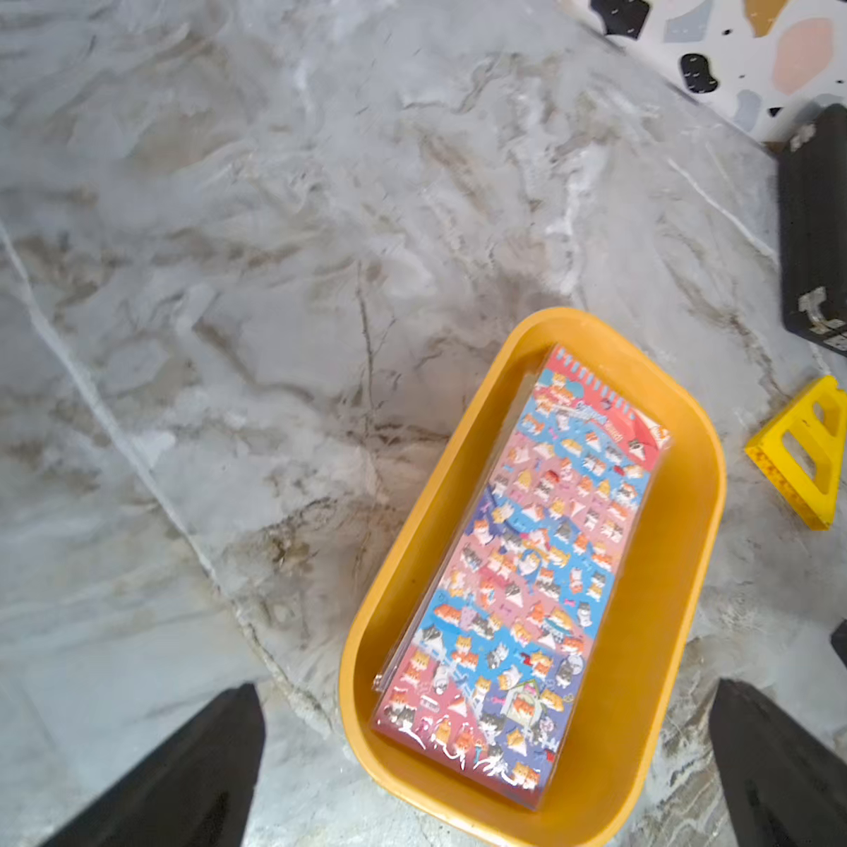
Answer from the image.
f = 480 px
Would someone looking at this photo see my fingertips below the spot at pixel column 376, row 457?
Yes.
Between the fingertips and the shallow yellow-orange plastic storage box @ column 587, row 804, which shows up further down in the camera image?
In the camera image, the shallow yellow-orange plastic storage box @ column 587, row 804 appears further down.
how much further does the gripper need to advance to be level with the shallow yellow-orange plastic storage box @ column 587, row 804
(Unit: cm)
That'd be 7cm.
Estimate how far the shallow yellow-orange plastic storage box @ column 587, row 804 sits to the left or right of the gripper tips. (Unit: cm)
Probably 5cm right.
